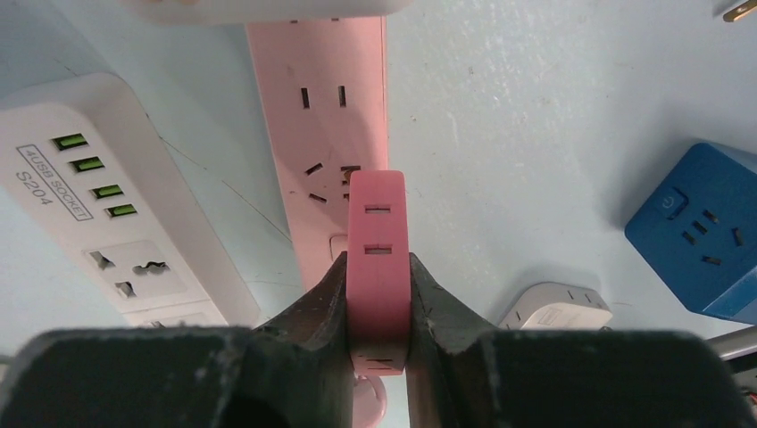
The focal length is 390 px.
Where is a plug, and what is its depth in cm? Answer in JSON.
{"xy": [692, 226], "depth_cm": 17.4}
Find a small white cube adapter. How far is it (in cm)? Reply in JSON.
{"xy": [555, 307], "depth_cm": 22.6}
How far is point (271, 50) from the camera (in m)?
0.12
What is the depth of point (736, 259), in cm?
15.5
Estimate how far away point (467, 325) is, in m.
0.08
